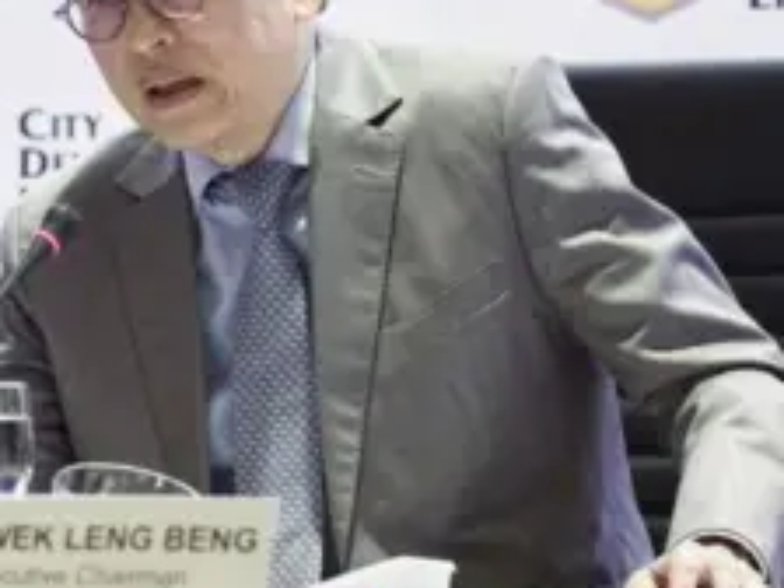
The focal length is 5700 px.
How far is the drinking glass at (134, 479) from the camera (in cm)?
346.7
